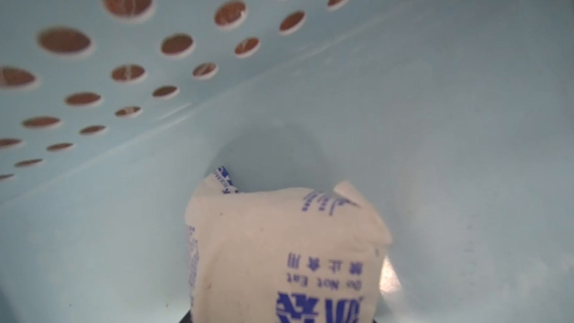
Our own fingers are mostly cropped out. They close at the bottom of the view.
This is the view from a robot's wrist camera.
Operator: How far is the white ice pack at pixel (284, 283) laterally from where the fingertips are?
Robot: Right 2 millimeters.
Operator: up or down, tool frame, gripper line to the white ice pack at pixel (284, 283), how far
Robot: Up 37 millimeters.
